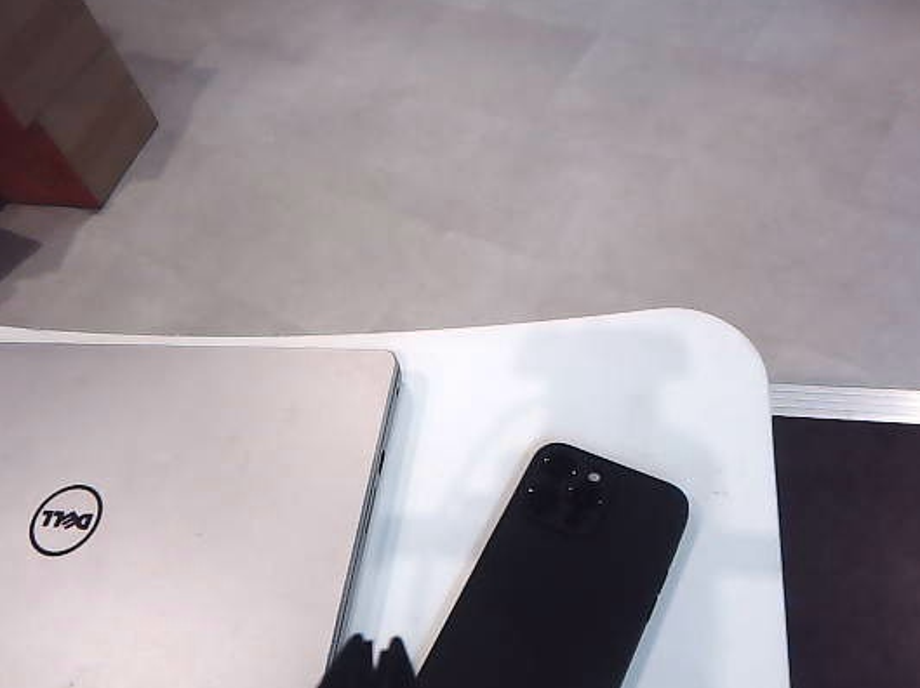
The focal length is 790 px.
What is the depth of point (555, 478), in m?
0.392
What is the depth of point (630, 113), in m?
1.583
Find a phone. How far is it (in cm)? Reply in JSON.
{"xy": [557, 628], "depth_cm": 35.3}
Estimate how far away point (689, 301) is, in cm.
129.7
